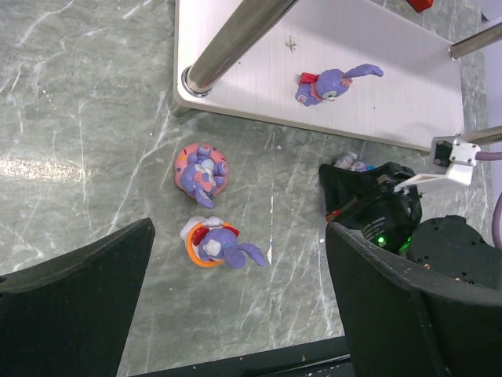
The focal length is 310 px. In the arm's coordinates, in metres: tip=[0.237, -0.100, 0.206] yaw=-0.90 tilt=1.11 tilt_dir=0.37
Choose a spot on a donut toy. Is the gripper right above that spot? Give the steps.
Donut toy: pixel (201, 171)
Spot straight below the gripper: (148, 230)
Offset right in the picture: about 0.037 m
Offset up in the picture: about 0.058 m
Picture right, in the arm's axes = (cos(yaw), sin(yaw)) = (cos(-0.90), sin(-0.90)) = (0.622, -0.783)
Picture up, in the arm's axes = (-sin(yaw), cos(yaw)) = (0.783, 0.622)
Move = offset right * picture right + offset up * picture up = 0.037 * (0.622, -0.783) + 0.058 * (0.783, 0.622) = (0.068, 0.007) m
Target = tip + move = (0.237, -0.100) + (0.068, 0.007) = (0.305, -0.093) m
Length of the move = sqrt(0.068^2 + 0.007^2) = 0.068 m
Lined up (within 0.02 m)? 0.068 >= 0.02, so no
